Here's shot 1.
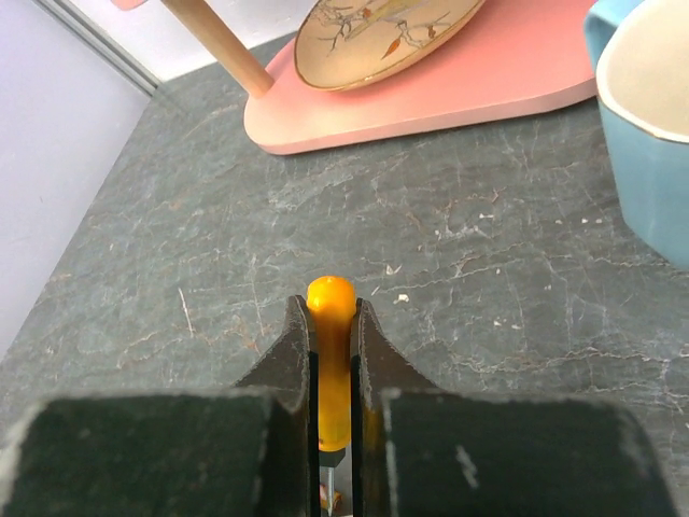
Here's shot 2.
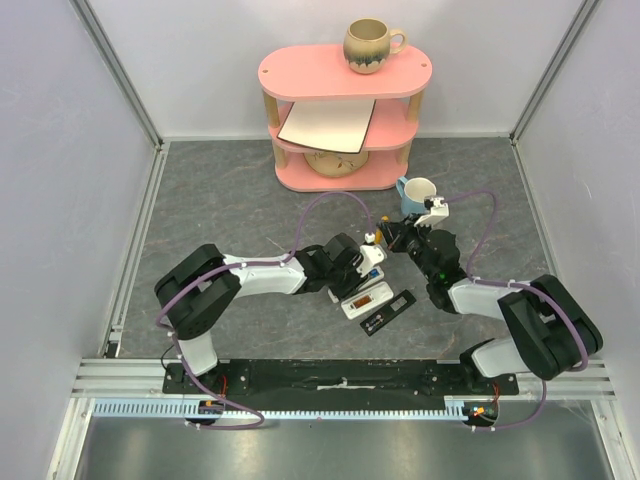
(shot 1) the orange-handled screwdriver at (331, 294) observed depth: 12 centimetres.
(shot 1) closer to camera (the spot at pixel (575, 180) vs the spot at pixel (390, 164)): The spot at pixel (575, 180).
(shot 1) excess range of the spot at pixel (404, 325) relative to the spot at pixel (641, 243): 5 centimetres.
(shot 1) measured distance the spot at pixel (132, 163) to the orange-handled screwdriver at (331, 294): 64 centimetres.
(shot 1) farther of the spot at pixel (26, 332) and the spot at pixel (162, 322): The spot at pixel (26, 332).
